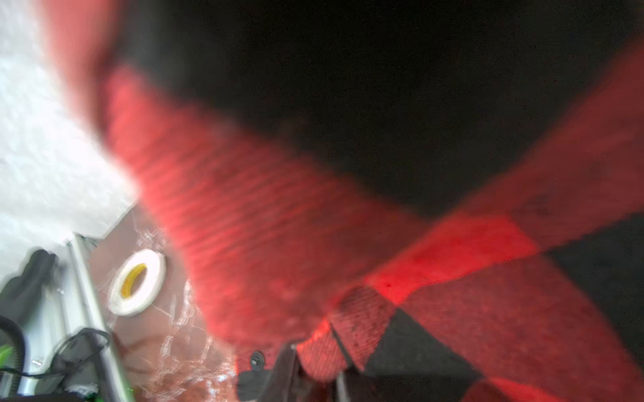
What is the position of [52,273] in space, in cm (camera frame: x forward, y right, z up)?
(36.0, -41.6, -10.5)

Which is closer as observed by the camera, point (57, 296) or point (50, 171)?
point (57, 296)

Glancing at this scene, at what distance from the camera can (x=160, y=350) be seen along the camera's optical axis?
0.747ft

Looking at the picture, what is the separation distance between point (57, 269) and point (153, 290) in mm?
253

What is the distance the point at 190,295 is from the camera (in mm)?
247

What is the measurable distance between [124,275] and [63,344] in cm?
8.4

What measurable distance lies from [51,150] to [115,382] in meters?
0.350

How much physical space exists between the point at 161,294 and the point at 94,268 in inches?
6.67

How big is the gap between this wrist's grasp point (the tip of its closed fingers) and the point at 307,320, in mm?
24

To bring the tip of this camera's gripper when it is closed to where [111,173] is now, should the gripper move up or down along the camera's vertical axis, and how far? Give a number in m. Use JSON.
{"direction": "up", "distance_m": 0.101}

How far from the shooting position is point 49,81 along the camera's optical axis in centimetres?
33.4

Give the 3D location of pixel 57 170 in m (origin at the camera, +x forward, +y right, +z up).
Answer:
(0.366, -0.415, 0.049)

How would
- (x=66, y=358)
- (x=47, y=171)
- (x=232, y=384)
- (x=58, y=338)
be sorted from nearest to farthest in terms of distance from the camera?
(x=232, y=384) → (x=66, y=358) → (x=58, y=338) → (x=47, y=171)

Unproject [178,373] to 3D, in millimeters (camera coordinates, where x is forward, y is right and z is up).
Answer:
(209, -125, -148)

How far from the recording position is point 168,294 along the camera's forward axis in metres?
0.261

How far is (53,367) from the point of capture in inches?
9.61

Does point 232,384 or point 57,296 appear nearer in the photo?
point 232,384

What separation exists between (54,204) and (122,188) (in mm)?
92

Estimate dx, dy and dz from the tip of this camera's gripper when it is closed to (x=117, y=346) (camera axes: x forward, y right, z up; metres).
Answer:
(0.156, -0.217, -0.099)

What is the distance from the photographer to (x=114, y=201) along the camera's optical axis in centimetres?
43.3

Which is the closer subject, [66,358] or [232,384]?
[232,384]

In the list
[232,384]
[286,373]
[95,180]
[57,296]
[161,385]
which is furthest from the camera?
[95,180]

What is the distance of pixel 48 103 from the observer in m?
0.339

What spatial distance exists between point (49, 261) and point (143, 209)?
0.160 metres

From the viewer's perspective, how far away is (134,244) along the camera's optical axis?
0.333 m

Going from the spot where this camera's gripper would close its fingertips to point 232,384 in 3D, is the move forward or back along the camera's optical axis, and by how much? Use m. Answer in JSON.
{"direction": "forward", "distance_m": 0.093}

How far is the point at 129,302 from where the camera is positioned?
0.263 meters
